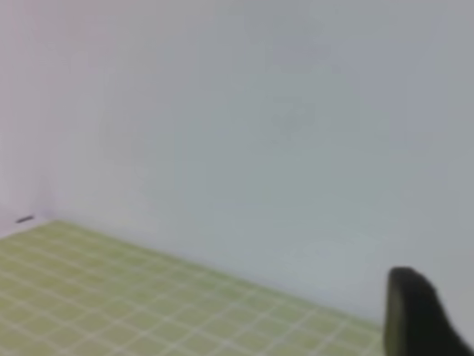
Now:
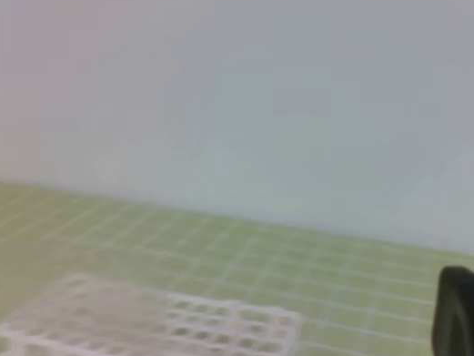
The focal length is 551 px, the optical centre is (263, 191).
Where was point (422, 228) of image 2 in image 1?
out of view
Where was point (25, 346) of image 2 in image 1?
out of view
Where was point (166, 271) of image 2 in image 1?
out of view
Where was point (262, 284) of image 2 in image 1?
out of view
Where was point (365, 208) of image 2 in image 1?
out of view
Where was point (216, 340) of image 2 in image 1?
out of view
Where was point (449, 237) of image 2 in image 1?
out of view
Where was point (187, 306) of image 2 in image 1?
out of view
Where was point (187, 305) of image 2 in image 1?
out of view
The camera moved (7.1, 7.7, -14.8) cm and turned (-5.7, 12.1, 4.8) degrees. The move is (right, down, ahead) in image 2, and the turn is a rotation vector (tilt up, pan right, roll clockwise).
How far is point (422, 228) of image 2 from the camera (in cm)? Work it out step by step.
Match in image 1: out of view, so can't triangulate
Depth by eye ≈ 74.1 cm
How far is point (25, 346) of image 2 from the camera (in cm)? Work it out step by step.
Match in image 1: out of view, so can't triangulate
Depth by eye ≈ 50.0 cm
